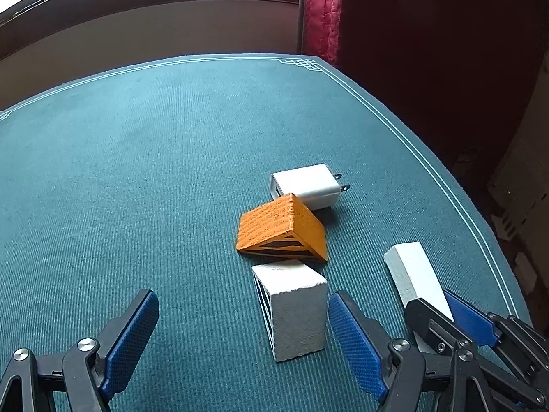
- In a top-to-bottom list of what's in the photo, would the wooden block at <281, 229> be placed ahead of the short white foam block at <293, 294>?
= yes
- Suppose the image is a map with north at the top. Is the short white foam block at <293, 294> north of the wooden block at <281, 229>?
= no
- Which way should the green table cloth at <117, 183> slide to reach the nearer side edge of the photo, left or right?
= left
